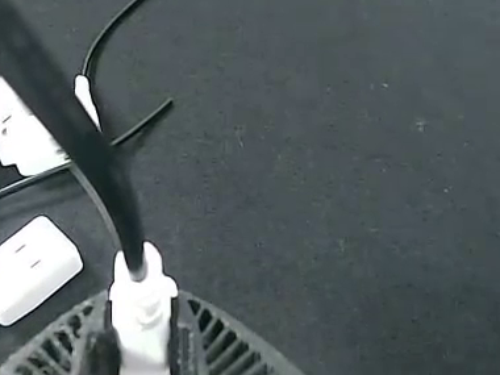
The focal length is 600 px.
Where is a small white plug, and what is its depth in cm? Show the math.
Position in the image: (141, 348)
Edges: (112, 318), (171, 318)
Apparent span = 171 - 112 = 59 px
Physical span ~ 1.2 cm
Depth = focal length * physical span / apparent span = 600 * 1.2 / 59 = 12.2 cm
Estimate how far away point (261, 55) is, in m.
0.367
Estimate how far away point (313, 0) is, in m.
0.389
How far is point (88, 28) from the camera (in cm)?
39.1
